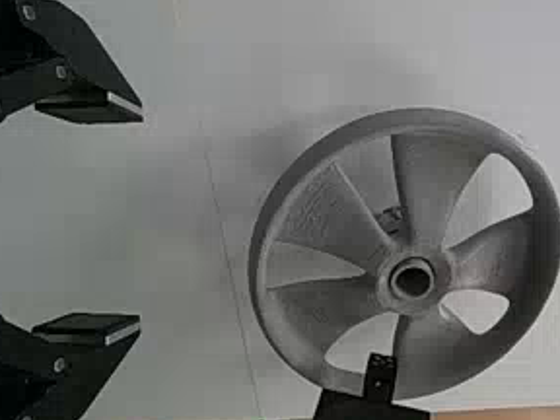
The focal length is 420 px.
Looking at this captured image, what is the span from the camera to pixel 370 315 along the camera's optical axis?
1.287 ft

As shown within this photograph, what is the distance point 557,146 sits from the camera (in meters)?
0.404

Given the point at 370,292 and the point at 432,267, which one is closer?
the point at 432,267

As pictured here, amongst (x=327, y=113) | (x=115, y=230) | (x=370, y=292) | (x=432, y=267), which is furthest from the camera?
(x=115, y=230)

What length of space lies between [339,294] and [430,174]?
0.142 m

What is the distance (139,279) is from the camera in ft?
1.723

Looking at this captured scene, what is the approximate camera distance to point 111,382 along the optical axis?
1.967 feet

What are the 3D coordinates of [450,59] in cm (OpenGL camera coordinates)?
(16.2, 14.3, -38.5)

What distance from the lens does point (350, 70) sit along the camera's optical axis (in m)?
0.401

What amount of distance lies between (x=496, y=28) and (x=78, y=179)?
0.453 meters

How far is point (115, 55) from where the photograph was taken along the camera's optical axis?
422 mm

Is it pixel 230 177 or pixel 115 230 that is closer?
pixel 230 177

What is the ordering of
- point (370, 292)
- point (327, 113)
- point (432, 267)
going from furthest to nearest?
1. point (327, 113)
2. point (370, 292)
3. point (432, 267)

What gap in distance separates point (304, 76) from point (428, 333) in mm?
285

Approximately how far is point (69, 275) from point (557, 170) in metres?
0.572

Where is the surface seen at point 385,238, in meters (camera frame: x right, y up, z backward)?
(0.093, -0.025, -0.359)

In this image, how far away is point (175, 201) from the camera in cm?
47.8

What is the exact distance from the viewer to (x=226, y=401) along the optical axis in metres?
0.593

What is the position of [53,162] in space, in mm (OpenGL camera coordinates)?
(-243, 51, -477)

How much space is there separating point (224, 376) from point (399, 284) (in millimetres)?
319

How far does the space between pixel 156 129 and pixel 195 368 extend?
1.058ft

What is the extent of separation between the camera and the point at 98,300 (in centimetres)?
54.4

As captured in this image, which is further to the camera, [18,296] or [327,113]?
[18,296]
